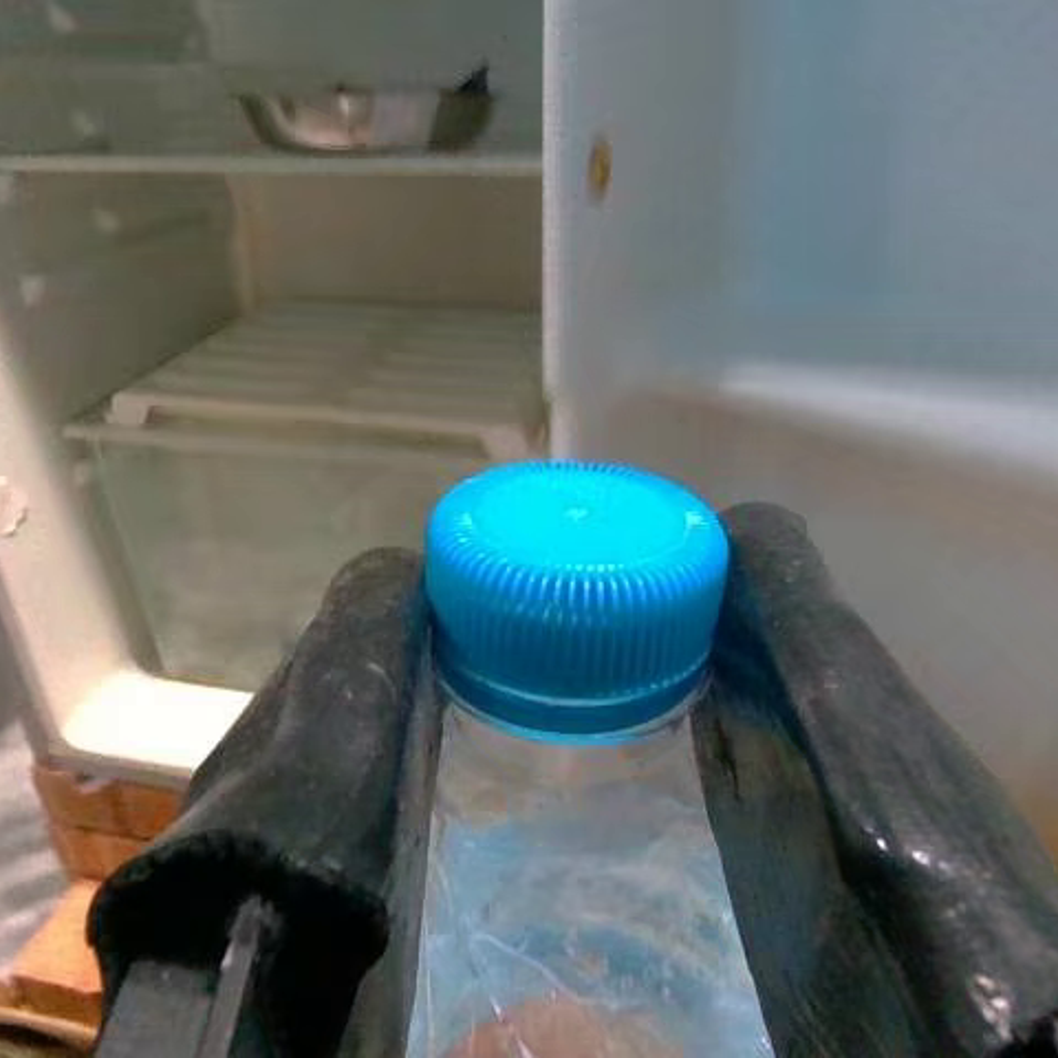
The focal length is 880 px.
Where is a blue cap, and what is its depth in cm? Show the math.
Position in the image: (574, 583)
Endpoints: (425, 590), (720, 606)
Span in pixels = sqrt((720 - 425)^2 + (606 - 590)^2) = 295 px
Physical span: about 2.7 cm
Distance from the camera = focal length * physical span / span in pixels = 880 * 2.7 / 295 = 8.1 cm
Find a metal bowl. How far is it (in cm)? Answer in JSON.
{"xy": [364, 113], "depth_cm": 46.8}
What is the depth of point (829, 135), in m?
0.25
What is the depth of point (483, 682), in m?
0.08
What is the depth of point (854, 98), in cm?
24.5
